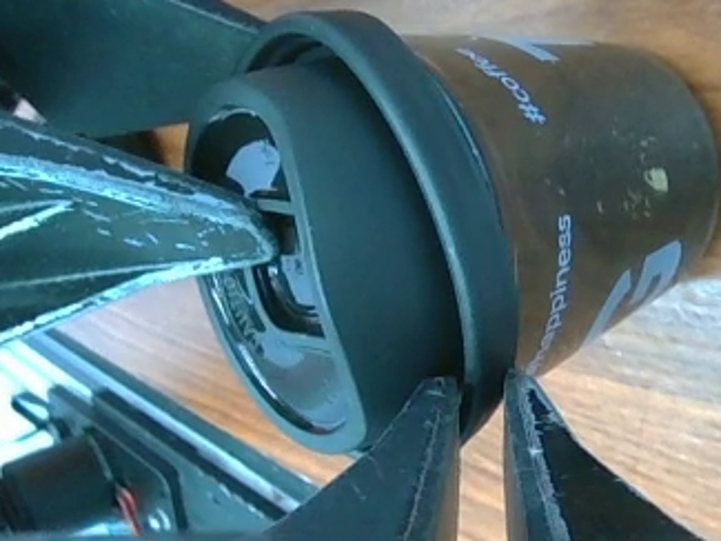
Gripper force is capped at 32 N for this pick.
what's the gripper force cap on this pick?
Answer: The gripper force is capped at 32 N.
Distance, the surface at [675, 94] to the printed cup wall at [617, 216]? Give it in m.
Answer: 0.046 m.
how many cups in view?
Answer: just one
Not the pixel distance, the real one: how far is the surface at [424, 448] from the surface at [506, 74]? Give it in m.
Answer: 0.075 m.
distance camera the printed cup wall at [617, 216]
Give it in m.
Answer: 0.159 m.
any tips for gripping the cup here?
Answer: Grip it gently around the body and keep it upright when lifting, in case there's liquid inside.
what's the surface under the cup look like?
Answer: brown wood grain
